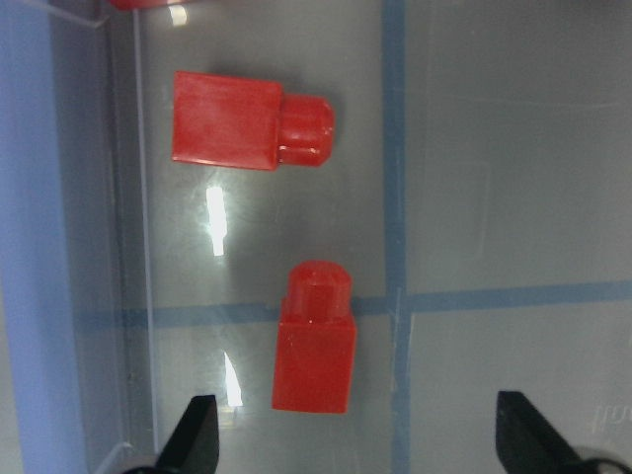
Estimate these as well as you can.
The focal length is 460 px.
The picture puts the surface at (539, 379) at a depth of 0.233 metres.
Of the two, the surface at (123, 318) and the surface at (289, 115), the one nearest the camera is the surface at (289, 115).
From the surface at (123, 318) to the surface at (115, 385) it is 0.032 metres.
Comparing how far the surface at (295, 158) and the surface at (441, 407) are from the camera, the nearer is the surface at (295, 158).
